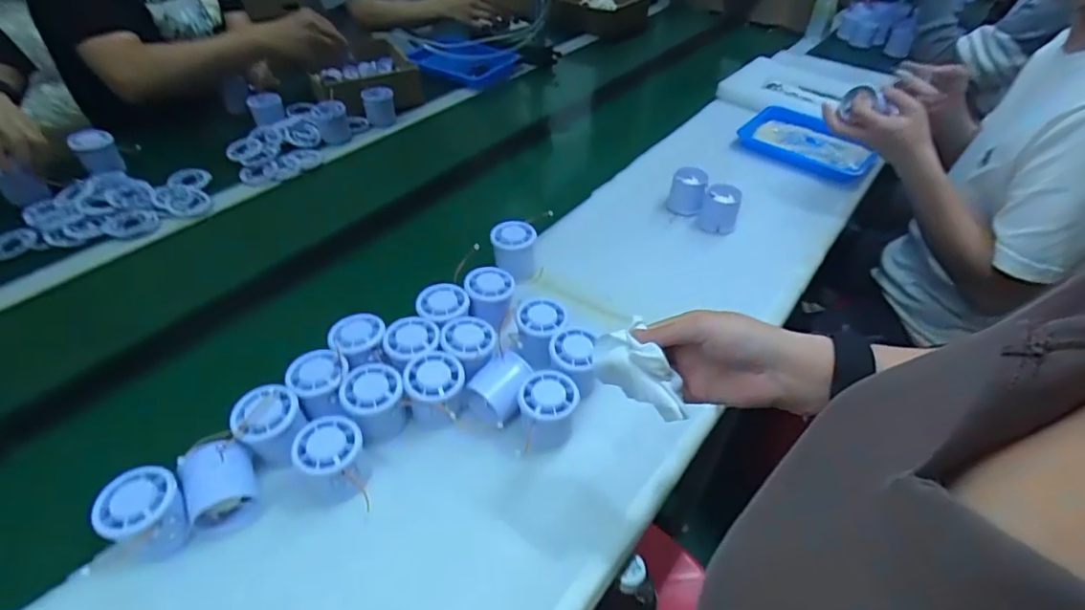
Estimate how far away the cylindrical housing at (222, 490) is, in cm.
47.3
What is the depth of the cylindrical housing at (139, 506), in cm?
45.0
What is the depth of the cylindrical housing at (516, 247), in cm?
71.5
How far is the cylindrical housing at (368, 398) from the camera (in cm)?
53.3
